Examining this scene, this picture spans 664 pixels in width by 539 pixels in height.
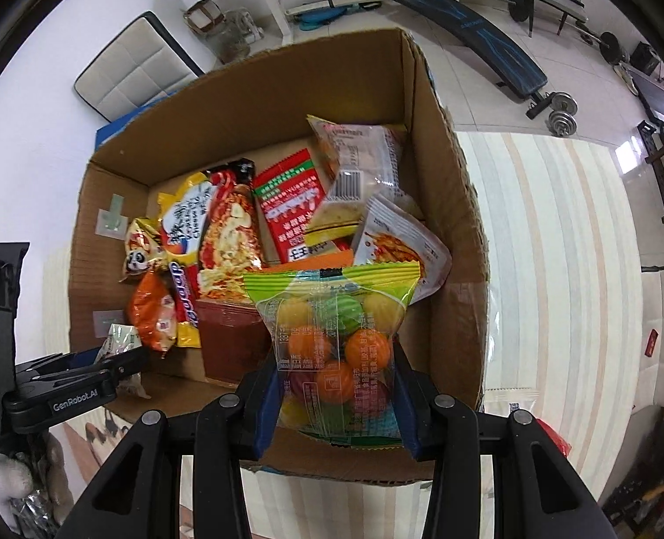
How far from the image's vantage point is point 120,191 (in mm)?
241

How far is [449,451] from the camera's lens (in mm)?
52

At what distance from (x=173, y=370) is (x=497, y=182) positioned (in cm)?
38.0

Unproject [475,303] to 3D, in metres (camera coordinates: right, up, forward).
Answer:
(0.064, -0.015, 0.110)

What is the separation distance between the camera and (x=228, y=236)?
0.688 feet

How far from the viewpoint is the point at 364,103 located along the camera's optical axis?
19.2cm

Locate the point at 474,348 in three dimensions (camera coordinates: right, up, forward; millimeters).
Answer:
(65, -35, 108)

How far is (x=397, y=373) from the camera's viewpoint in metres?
0.09

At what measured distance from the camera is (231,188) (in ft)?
0.72

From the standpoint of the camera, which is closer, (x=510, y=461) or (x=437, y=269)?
(x=510, y=461)

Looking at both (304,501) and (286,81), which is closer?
(286,81)

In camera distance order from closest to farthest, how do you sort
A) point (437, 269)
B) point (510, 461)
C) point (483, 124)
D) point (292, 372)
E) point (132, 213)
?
point (510, 461)
point (292, 372)
point (437, 269)
point (132, 213)
point (483, 124)

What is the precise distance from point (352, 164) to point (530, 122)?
3.861 feet

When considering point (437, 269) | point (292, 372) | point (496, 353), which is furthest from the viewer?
point (496, 353)

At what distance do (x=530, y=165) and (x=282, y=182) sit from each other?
240mm

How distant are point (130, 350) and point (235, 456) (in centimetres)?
20.2

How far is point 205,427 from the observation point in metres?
0.06

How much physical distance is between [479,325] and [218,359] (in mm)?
179

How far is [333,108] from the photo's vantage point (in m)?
0.20

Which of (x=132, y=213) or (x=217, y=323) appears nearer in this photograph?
(x=217, y=323)

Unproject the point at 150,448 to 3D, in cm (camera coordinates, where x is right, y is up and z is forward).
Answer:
(-4.9, -4.7, 4.9)

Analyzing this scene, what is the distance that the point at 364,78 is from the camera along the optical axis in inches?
6.50

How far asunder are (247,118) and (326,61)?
8.9 cm
